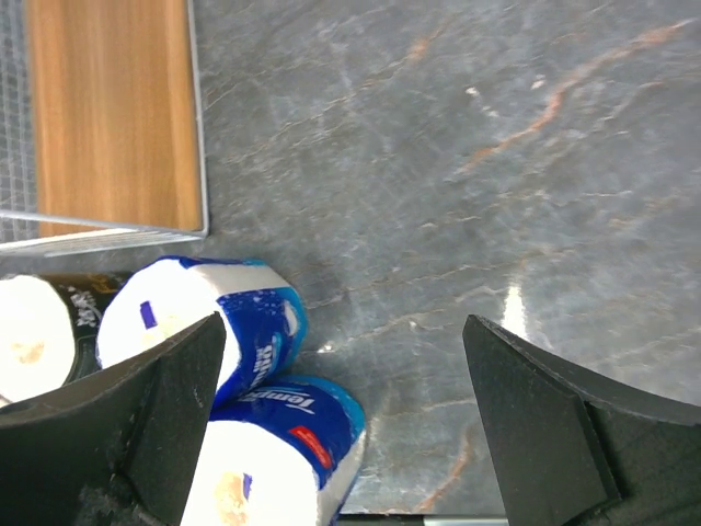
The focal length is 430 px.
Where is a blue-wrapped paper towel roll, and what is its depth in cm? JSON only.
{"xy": [179, 289], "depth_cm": 26.9}
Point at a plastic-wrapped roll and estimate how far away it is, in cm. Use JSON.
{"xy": [52, 312], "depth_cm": 30.7}
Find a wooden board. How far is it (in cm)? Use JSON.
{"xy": [113, 98], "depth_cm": 40.6}
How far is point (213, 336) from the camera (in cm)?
13.9
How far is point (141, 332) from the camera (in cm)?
27.4
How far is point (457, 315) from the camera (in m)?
0.33
